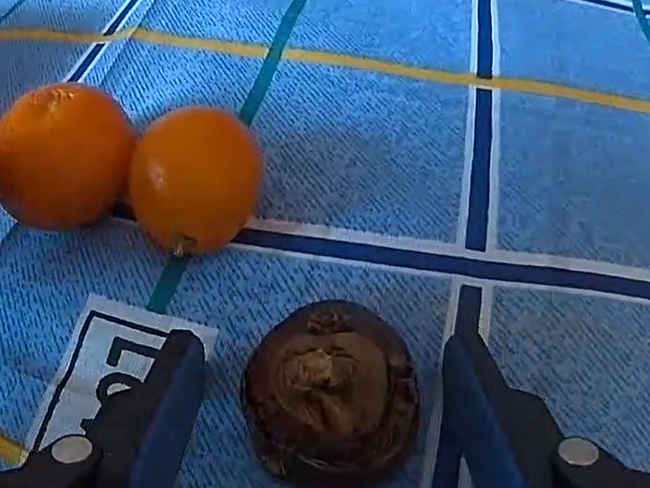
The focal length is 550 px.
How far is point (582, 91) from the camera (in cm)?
18.2
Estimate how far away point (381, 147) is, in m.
0.170
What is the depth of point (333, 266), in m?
0.143
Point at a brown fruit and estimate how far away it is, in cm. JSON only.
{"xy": [332, 394], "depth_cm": 9.9}
